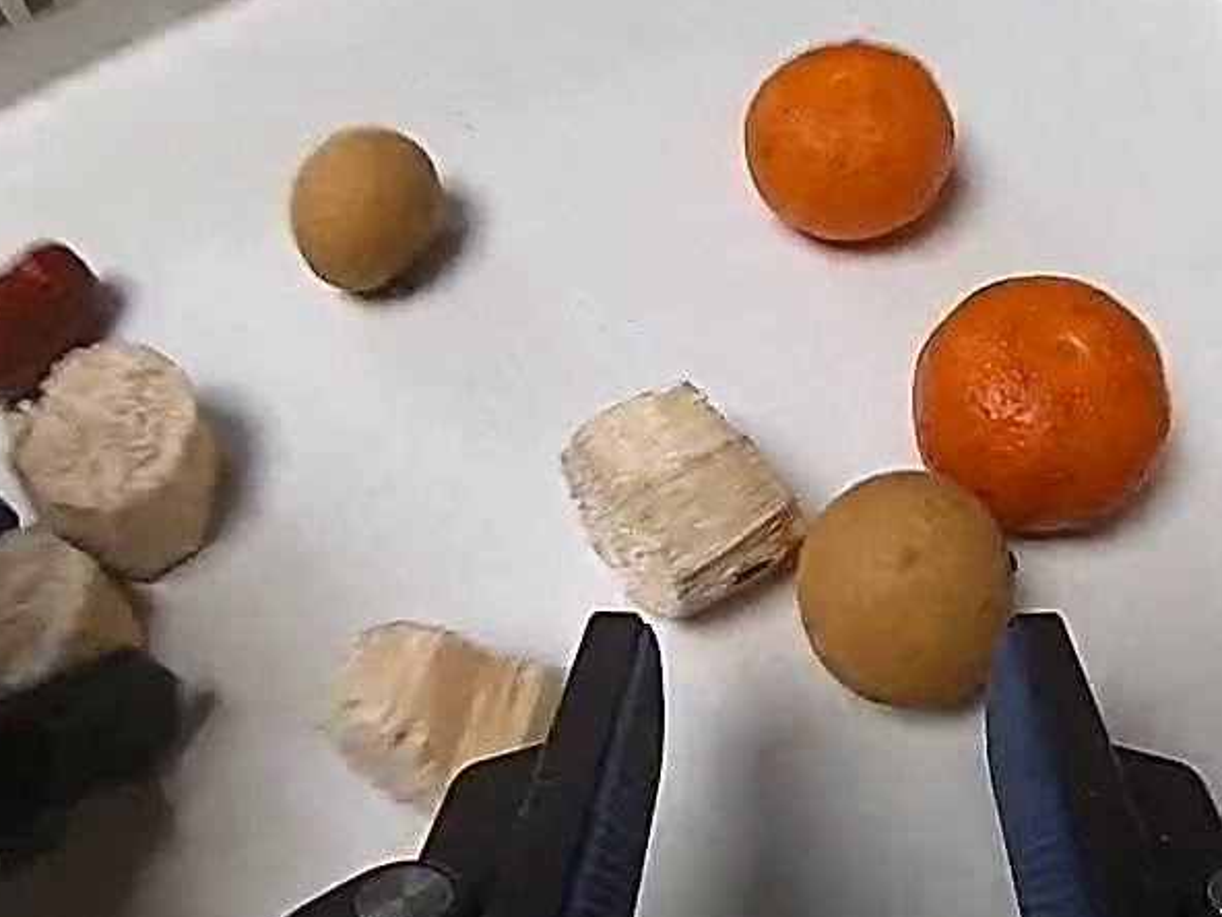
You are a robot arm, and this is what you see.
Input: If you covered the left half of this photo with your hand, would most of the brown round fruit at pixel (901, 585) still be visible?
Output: yes
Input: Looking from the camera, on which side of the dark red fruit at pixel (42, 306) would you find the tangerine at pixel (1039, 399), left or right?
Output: right
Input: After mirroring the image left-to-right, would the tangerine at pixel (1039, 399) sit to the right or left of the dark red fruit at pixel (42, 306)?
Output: left
